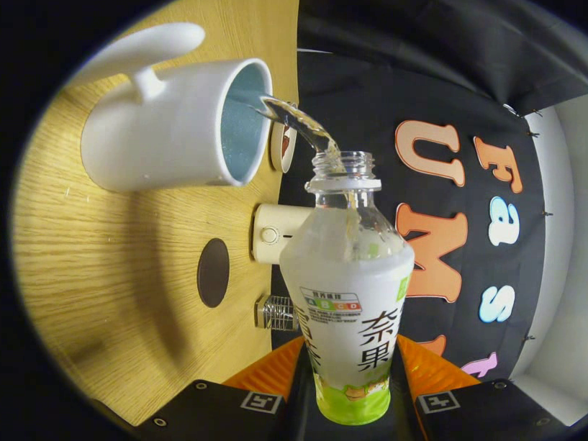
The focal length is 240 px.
1. which one is more distant the cream box at x=276, y=233 or the bottle at x=350, y=286
The cream box
2. Point x=348, y=305 is less than 200 mm from camera, true?
Yes
3. Please determine how far apart point x=274, y=399 and the cream box at x=276, y=233 are.
367 mm
4. Could you estimate how far point x=471, y=306 is from the camera?
643 mm
5. Is point x=518, y=196 nearer to the camera than point x=340, y=206, or the other way round?
Point x=340, y=206
6. From where this photo was taken, how far away is point x=316, y=298?
82 mm
